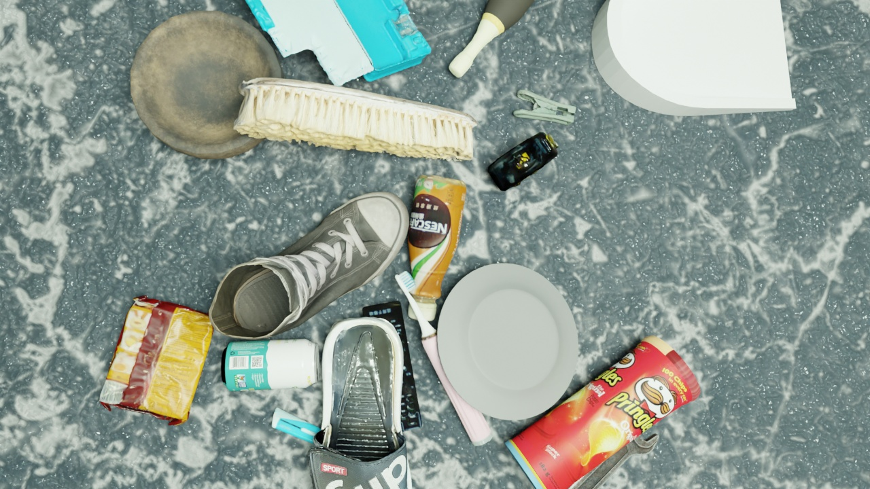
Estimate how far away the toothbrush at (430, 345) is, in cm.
70.9
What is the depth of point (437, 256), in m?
0.69
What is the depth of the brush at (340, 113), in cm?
67.8
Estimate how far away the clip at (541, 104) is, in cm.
76.6
